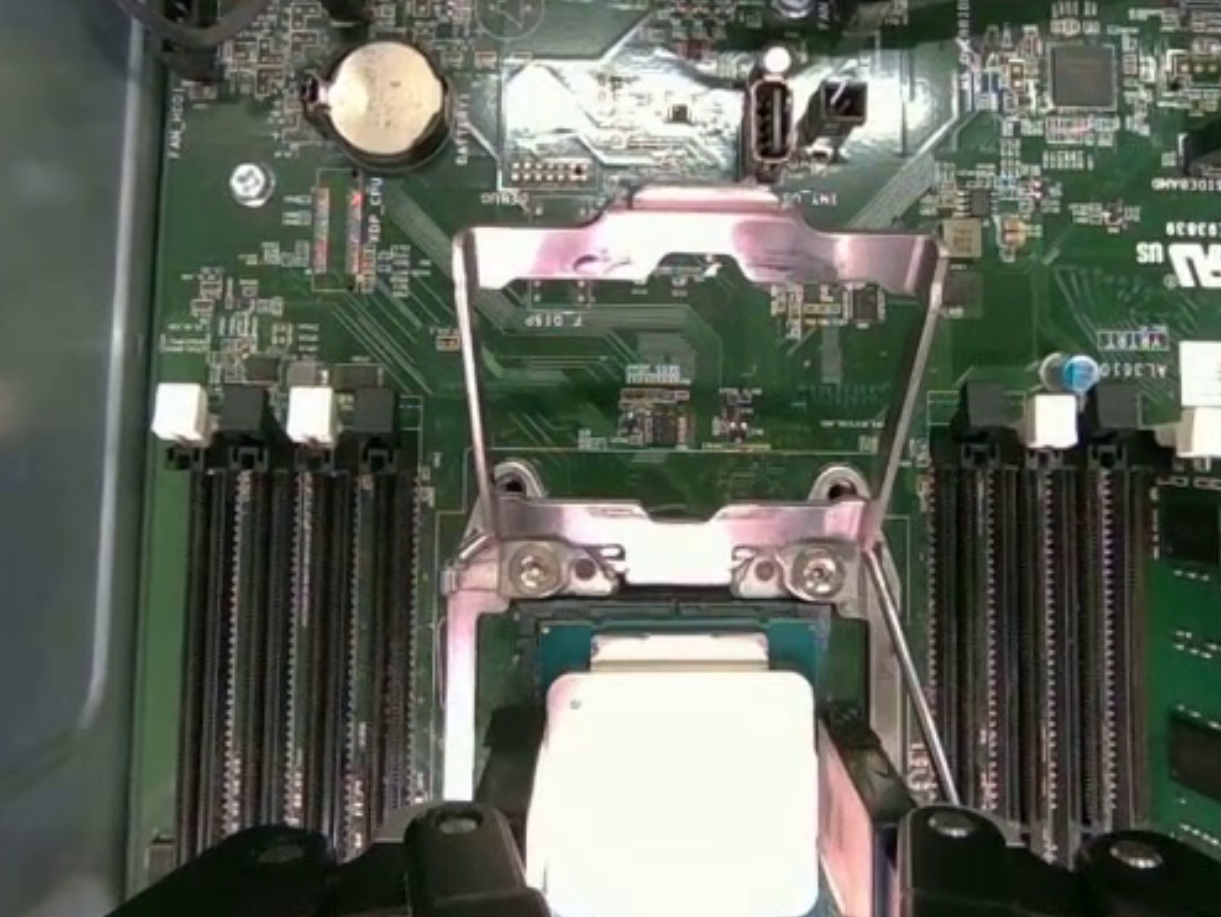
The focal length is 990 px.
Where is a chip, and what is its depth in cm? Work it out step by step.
Position in the image: (1083, 72)
Edges: (1049, 76), (1115, 76)
Size in pixels = 1115 - 1049 = 66 px
Real size ≈ 1.2 cm
Depth = focal length × real size / size in pixels = 990 × 1.2 / 66 = 18.0 cm
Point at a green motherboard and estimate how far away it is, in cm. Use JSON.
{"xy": [1160, 179], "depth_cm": 17.2}
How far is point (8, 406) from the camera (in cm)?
13.4
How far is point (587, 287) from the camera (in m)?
0.167
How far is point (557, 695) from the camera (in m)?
0.151
